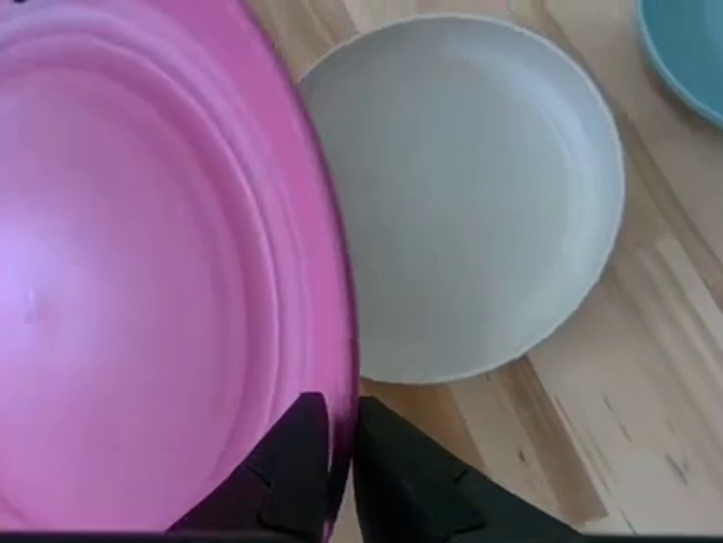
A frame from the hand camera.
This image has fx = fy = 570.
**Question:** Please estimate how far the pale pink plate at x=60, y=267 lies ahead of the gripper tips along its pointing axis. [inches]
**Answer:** Approximately 1.6 in.

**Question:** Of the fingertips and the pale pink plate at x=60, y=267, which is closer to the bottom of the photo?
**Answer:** The fingertips.

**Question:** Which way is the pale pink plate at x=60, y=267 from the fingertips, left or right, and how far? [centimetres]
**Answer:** 6.7 cm left.

